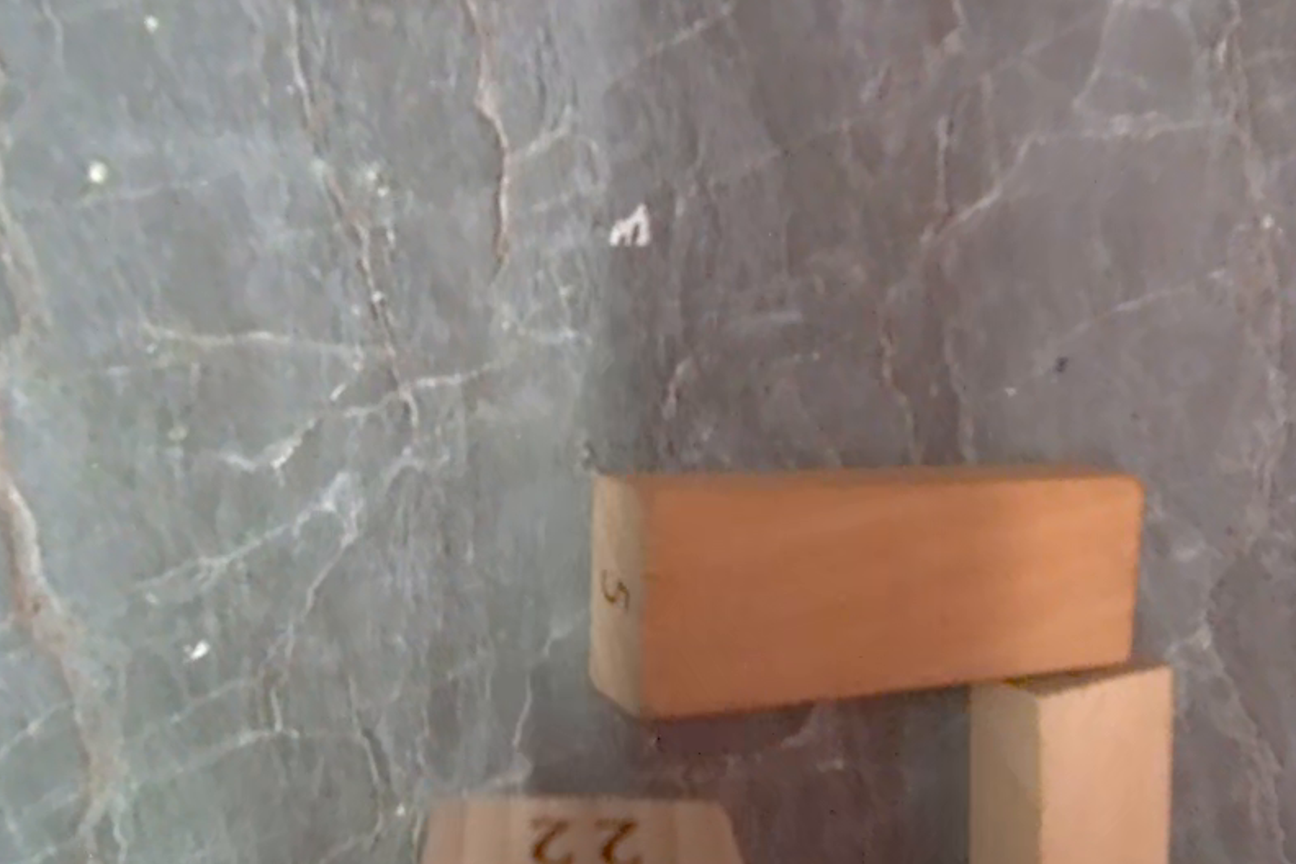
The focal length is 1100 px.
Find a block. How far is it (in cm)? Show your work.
Pixel: (776, 583)
Edges: (864, 471), (869, 693)
Apparent size = sqrt((869 - 864)**2 + (693 - 471)**2) = 222 px
Actual size ~ 2.6 cm
Depth = focal length * actual size / apparent size = 1100 * 2.6 / 222 = 12.9 cm
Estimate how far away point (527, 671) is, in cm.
13.5
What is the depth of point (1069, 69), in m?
0.16
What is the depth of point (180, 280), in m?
0.12
